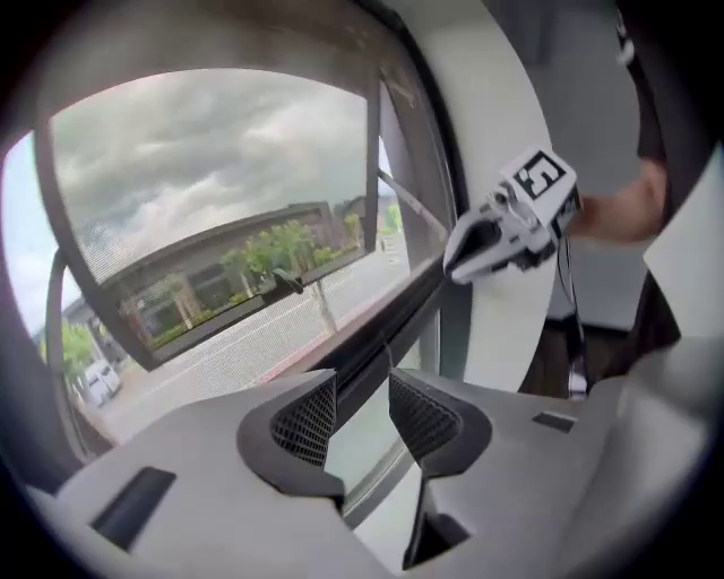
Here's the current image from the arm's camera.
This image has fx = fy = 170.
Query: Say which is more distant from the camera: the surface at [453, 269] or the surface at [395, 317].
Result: the surface at [395, 317]
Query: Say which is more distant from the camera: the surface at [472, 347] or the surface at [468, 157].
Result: the surface at [472, 347]
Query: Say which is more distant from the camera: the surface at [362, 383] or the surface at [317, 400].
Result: the surface at [362, 383]
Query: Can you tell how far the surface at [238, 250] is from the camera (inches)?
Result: 13.5 inches
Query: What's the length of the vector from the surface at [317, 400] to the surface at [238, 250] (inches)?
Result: 15.7 inches
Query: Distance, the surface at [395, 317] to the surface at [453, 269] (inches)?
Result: 4.5 inches
